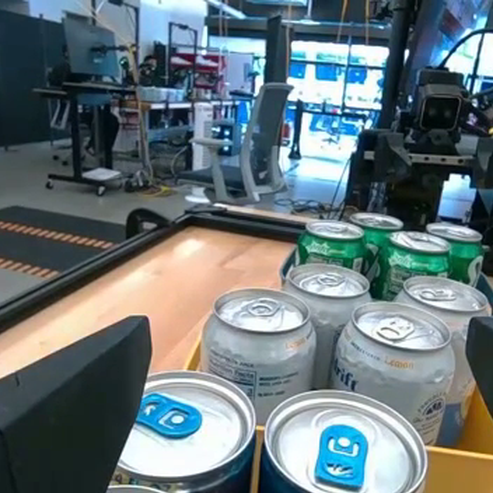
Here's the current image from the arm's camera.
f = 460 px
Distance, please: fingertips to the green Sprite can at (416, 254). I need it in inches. About 11.8 inches from the green Sprite can at (416, 254).
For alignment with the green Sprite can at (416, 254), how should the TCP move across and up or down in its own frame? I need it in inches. Aligning the claw with the green Sprite can at (416, 254) in gripper coordinates takes 4.2 inches to the right and 3.0 inches down.
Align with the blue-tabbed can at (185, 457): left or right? Pretty sure it's left.
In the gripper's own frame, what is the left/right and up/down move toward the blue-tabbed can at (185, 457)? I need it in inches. The alignment correction needed for the blue-tabbed can at (185, 457) in the tool frame is 1.5 inches to the left and 1.8 inches down.
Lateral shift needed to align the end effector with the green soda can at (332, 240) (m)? Estimate: 0.037 meters to the right.
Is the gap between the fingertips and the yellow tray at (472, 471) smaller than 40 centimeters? Yes.
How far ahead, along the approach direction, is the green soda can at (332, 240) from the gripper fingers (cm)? 28.5 centimeters or so.
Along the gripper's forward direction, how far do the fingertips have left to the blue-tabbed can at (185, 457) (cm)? Close to 0.8 centimeters.
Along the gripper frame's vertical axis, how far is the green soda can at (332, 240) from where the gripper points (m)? For the arm to point straight at the green soda can at (332, 240), its up/down shift in the tool frame is 0.068 meters down.
